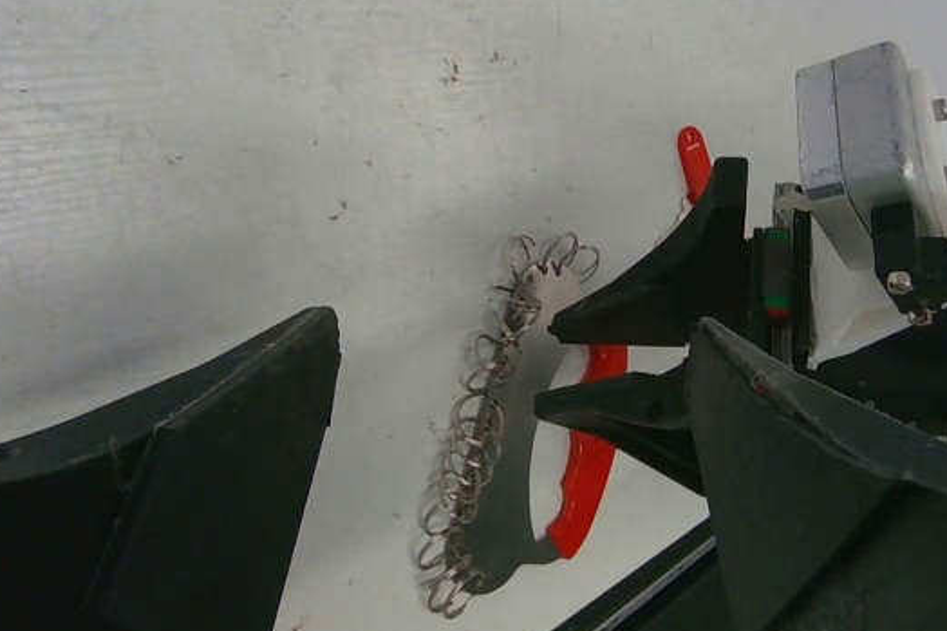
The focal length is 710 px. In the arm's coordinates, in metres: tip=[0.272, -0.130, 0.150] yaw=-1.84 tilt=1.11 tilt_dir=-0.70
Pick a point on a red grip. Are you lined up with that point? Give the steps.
Red grip: at (586, 483)
Where the gripper would land, going straight down: (271, 310)
Offset right in the picture ≈ 0.156 m
Offset up in the picture ≈ -0.085 m
Picture right, in the arm's axes = (cos(yaw), sin(yaw)) = (cos(-1.84), sin(-1.84)) = (-0.266, -0.964)
Picture up, in the arm's axes = (-sin(yaw), cos(yaw)) = (0.964, -0.266)
Move = offset right × picture right + offset up × picture up = 0.156 × (-0.266, -0.964) + (-0.085) × (0.964, -0.266) = (-0.123, -0.128) m
New position = tip + move = (0.272, -0.130) + (-0.123, -0.128) = (0.149, -0.258) m
Distance to move = √((-0.123)² + (-0.128)²) = 0.178 m
Lined up (within 0.02 m)? 0.178 ≥ 0.02, so no
